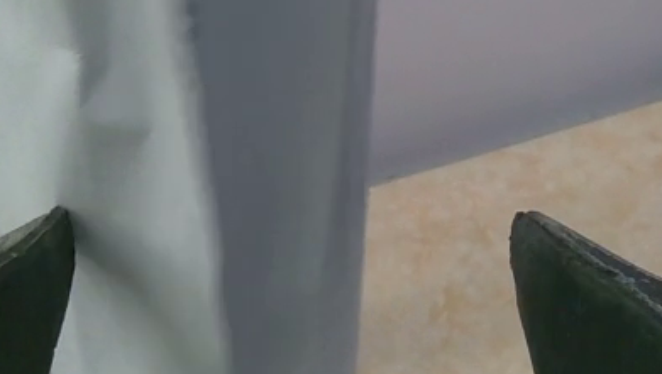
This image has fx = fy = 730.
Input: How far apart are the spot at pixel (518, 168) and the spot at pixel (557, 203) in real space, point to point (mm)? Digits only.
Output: 74
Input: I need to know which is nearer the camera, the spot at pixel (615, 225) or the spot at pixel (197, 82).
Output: spot at pixel (197, 82)
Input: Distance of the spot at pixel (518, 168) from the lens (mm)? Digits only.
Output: 834
